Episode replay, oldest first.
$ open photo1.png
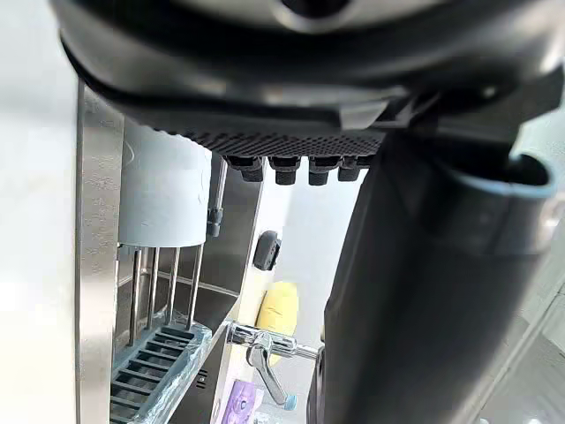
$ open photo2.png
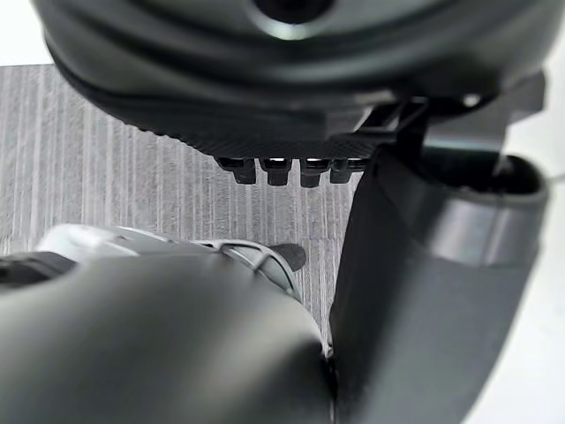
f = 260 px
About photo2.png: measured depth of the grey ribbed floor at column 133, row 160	592 mm
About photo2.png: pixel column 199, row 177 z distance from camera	602 mm
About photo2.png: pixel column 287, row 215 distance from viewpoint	615 mm
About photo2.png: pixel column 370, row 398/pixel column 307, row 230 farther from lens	pixel column 307, row 230
